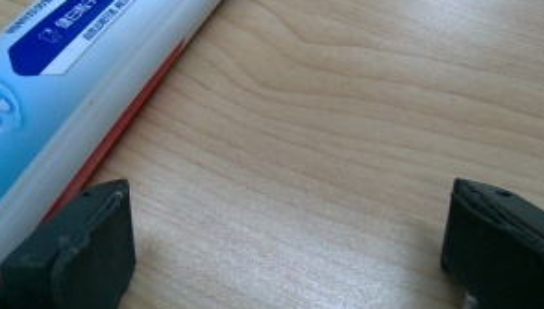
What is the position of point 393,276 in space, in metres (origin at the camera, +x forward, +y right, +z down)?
(0.103, 0.031, 0.031)

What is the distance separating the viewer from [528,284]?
6.5cm

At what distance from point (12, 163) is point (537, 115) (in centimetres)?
14.9

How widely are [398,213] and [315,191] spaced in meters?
0.024

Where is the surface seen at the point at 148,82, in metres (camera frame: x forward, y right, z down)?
(0.119, -0.037, -0.021)

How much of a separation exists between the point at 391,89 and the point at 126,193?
9.1cm

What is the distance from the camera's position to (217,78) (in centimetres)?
13.6

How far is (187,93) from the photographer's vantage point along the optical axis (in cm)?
13.2

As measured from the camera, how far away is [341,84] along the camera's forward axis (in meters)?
0.136

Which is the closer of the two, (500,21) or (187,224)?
(187,224)

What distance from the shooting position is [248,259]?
104 mm

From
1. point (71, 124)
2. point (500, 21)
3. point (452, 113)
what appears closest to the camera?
point (71, 124)

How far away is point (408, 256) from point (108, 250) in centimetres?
7.4

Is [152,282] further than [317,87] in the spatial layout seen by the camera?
No

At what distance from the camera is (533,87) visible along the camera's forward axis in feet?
0.450

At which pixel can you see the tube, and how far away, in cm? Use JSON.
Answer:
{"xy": [0, 78], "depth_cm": 9.0}

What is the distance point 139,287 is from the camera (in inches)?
3.90

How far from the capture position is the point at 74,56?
0.100 meters
